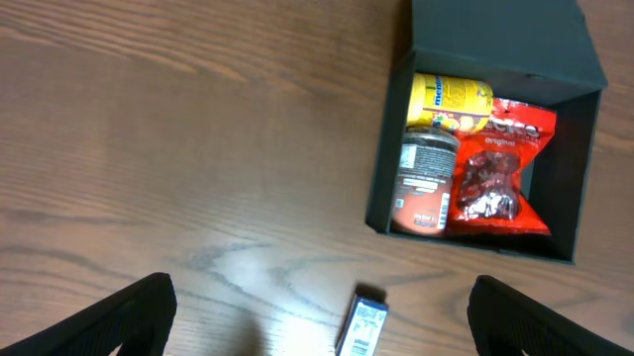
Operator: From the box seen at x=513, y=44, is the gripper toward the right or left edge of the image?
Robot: Left
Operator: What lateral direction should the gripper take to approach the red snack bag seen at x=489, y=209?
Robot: Right
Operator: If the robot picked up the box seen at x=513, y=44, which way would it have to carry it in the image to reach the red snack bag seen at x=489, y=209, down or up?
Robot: Down
